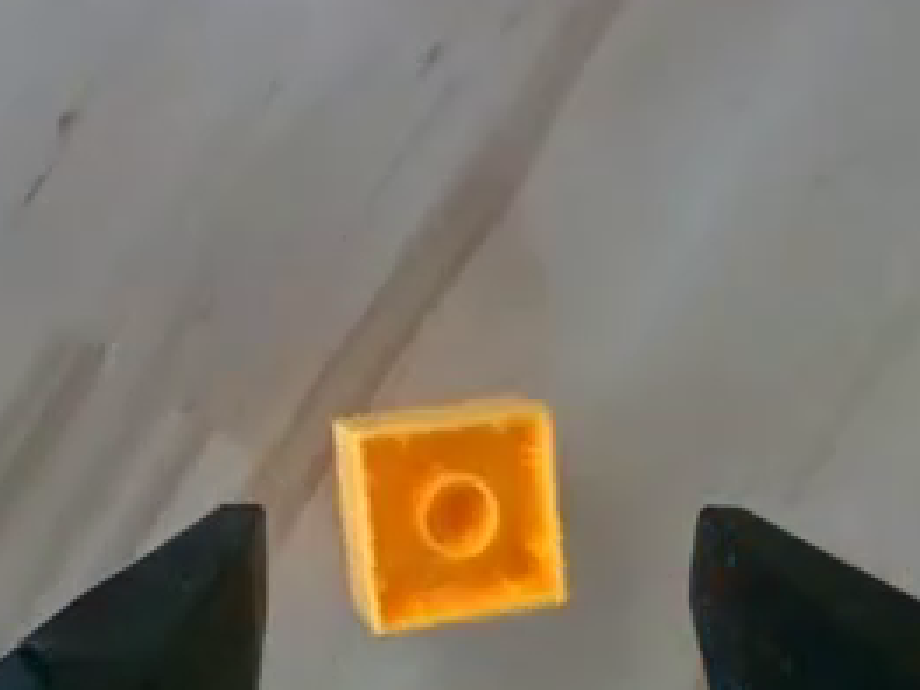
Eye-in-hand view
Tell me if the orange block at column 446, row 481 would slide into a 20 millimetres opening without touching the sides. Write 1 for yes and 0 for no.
0
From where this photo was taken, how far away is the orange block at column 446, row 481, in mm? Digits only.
180
